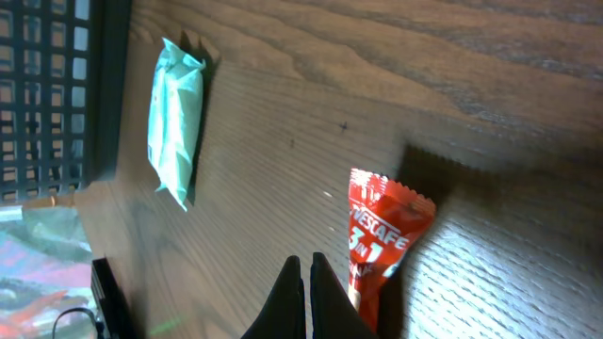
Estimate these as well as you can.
| depth of the point at (x=363, y=65) | 14.0 cm. |
| depth of the point at (x=128, y=100) | 40.8 cm. |
| depth of the point at (x=539, y=297) | 9.6 cm. |
| depth of the point at (x=392, y=196) | 11.1 cm. |
| depth of the point at (x=86, y=120) | 40.7 cm. |
| depth of the point at (x=340, y=185) | 15.2 cm. |
| sensor-to-point at (x=123, y=145) distance | 43.2 cm. |
